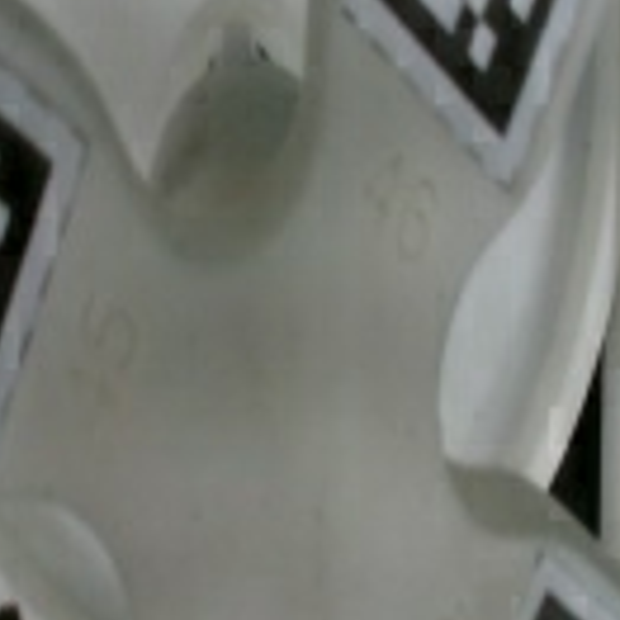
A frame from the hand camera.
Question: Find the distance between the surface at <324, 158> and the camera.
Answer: 8.2 cm

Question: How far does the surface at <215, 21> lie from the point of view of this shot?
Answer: 19.2 cm

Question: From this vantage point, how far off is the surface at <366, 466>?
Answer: 9.1 cm

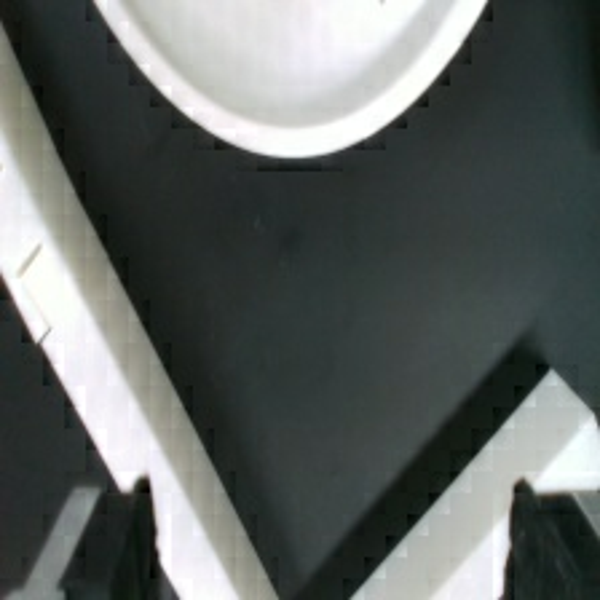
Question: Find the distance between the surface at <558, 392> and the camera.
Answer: 19.2 cm

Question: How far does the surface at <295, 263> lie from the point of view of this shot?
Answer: 18.9 cm

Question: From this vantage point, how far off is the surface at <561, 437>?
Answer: 18.5 cm

